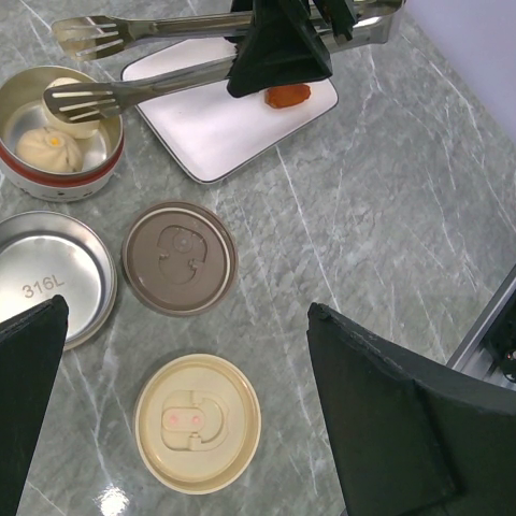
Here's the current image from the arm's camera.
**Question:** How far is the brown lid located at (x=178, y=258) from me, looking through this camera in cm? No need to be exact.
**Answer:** 42 cm

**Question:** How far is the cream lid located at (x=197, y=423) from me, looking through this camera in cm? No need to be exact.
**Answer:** 38 cm

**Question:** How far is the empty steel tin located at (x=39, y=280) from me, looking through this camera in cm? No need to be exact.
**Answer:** 37 cm

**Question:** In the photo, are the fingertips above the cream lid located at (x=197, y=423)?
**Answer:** Yes

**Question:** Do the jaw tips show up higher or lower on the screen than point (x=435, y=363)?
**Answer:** Higher

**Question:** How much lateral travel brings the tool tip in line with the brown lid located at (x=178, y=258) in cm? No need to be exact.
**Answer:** Left 2 cm

